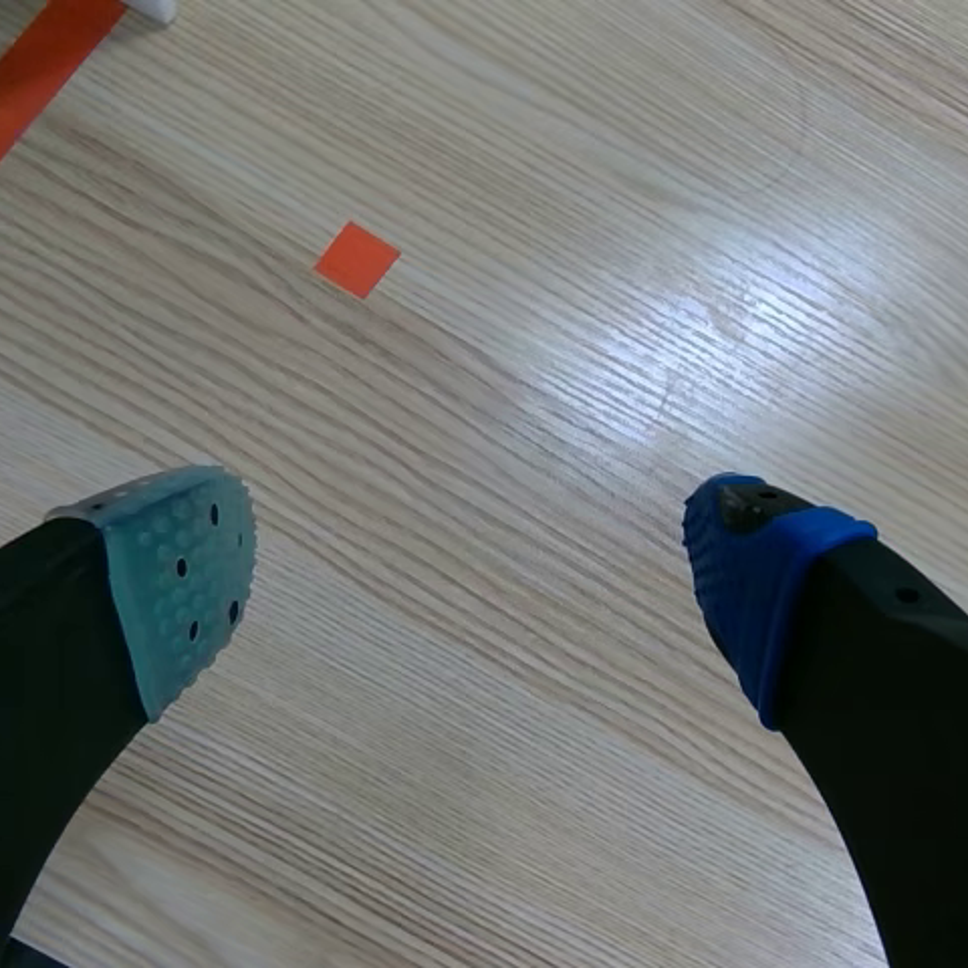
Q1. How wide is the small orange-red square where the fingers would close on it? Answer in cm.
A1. I'd estimate 2.0 cm.

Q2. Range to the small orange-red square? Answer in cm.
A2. Maybe 25.4 cm.

